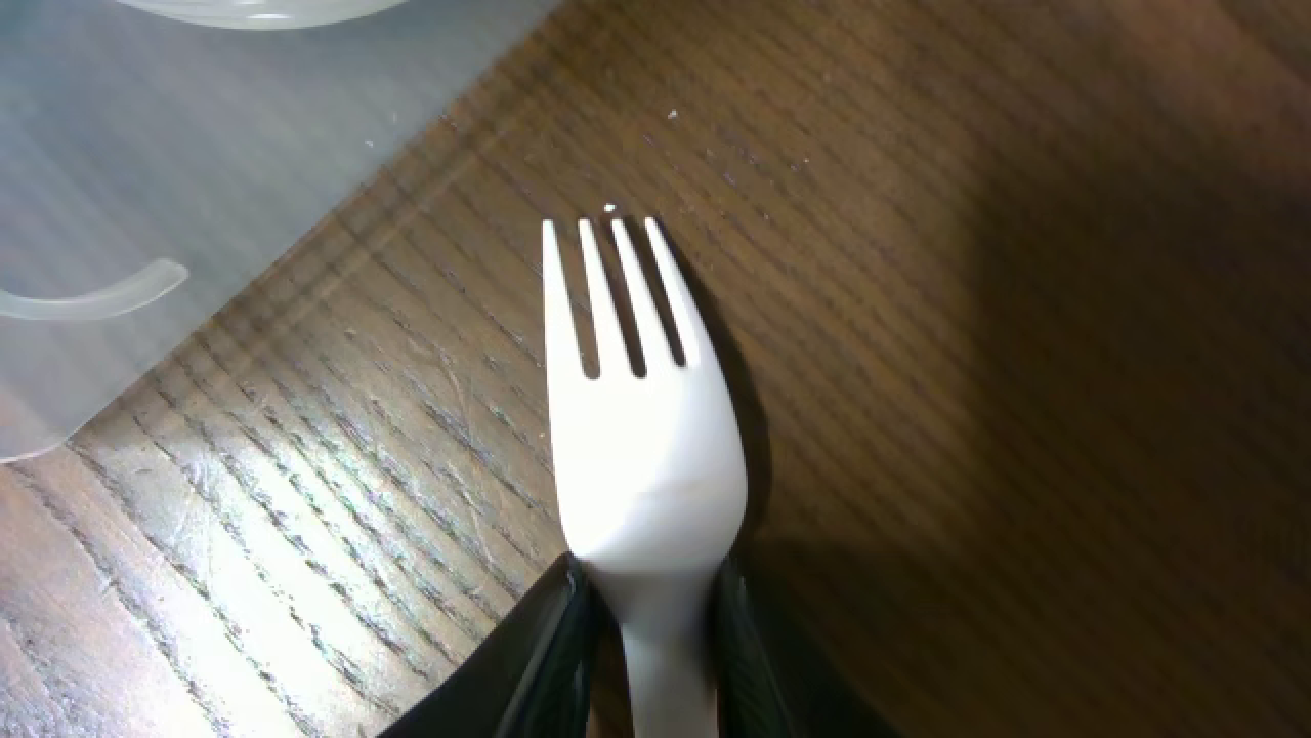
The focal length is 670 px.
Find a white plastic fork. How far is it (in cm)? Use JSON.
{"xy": [644, 429], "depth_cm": 9.7}
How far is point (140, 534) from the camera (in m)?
0.100
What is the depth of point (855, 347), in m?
0.099
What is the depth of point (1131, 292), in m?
0.098
